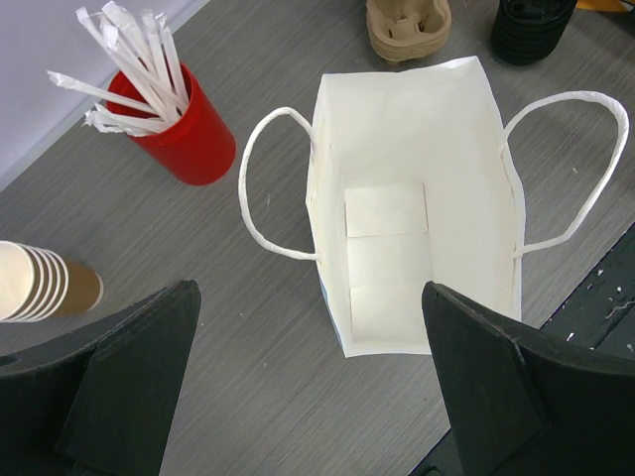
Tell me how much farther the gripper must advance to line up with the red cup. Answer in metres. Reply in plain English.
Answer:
0.314m.
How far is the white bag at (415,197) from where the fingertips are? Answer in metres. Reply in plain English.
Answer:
It measures 0.413m.
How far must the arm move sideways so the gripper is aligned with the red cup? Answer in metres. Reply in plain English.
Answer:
Around 0.146m to the left.
